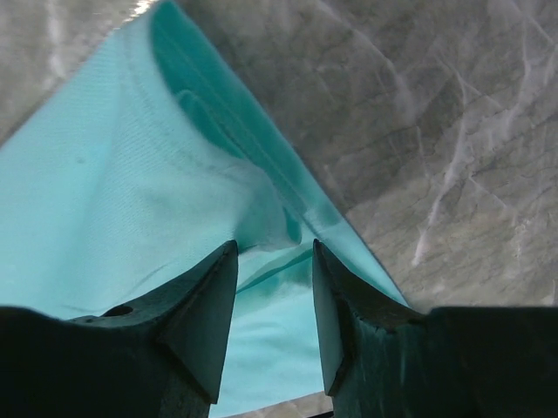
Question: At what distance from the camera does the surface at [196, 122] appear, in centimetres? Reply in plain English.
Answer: The distance from the camera to the surface at [196, 122] is 12.4 cm.

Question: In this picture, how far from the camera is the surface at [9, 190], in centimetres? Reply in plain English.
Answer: Seen from the camera, the surface at [9, 190] lies at a depth of 14.7 cm.

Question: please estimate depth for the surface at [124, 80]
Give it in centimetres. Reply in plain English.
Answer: The surface at [124, 80] is at a depth of 11.4 cm.

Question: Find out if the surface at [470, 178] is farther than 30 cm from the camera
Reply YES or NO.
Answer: NO.

